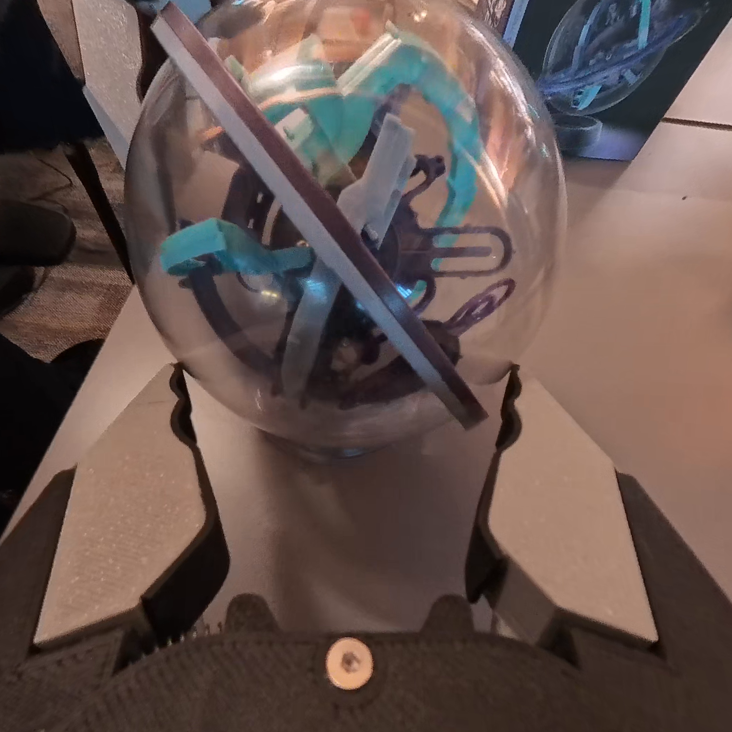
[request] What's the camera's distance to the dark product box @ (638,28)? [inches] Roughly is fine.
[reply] approximately 14 inches
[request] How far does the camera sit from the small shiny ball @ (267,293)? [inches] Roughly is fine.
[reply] approximately 4 inches
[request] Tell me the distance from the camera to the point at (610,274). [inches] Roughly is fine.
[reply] approximately 13 inches
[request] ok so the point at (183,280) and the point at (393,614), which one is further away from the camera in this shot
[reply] the point at (393,614)
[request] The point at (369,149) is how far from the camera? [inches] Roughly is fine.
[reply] approximately 4 inches
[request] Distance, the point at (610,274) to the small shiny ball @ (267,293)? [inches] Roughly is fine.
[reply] approximately 13 inches
